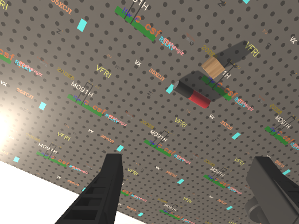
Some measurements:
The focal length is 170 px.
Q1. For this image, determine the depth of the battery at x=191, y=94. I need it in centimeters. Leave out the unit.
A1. 27.0

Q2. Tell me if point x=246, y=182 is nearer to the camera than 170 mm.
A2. Nope.

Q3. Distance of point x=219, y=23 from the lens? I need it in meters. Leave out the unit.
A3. 0.234

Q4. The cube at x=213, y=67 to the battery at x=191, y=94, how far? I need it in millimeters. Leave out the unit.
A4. 52

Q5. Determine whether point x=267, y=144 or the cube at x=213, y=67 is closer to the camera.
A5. cube at x=213, y=67

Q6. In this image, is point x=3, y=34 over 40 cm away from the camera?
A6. Nope.

